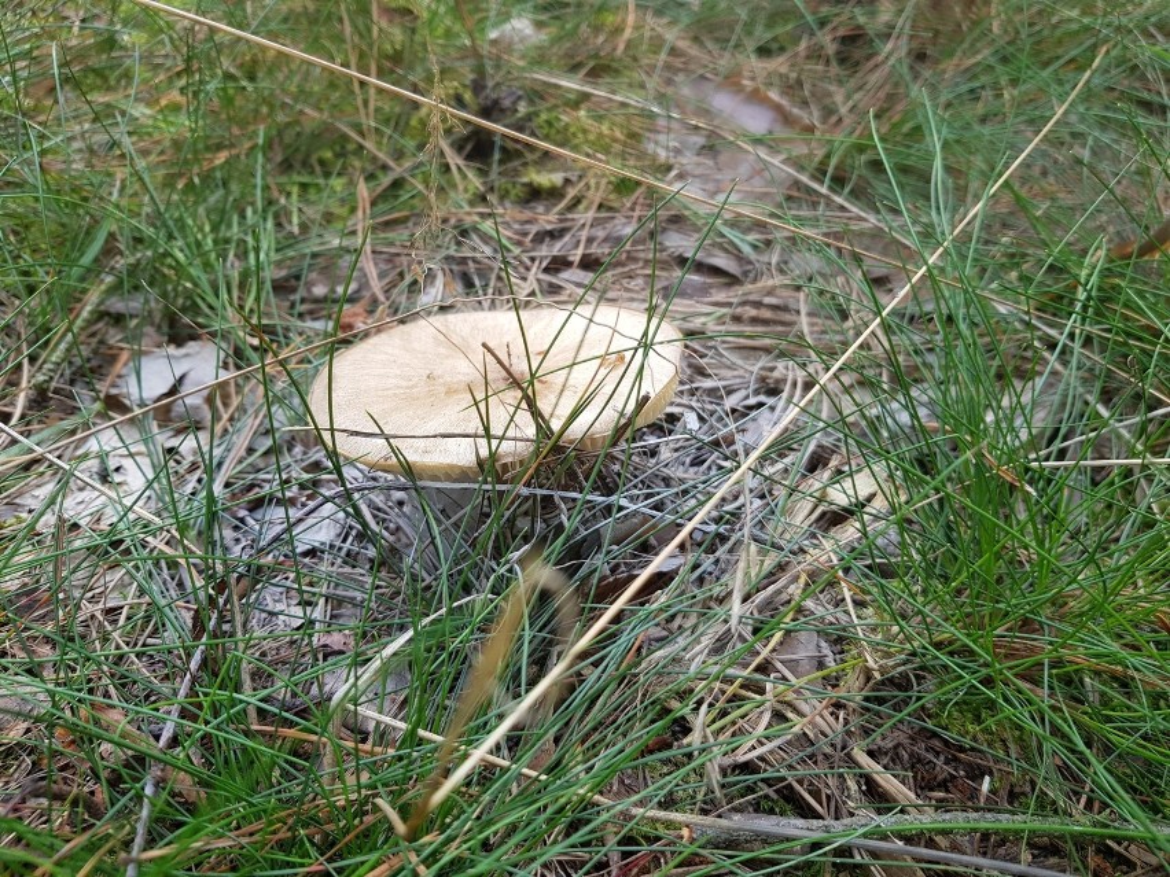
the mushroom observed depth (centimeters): 33
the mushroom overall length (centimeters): 11
